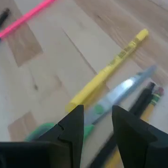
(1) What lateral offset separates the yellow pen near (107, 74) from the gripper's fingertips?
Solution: 1.7 cm to the right
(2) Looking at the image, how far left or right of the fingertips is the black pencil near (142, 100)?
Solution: 5.1 cm to the right
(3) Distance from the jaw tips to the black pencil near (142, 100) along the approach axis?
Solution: 4.8 cm
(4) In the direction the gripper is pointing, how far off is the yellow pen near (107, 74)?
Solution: 7.6 cm
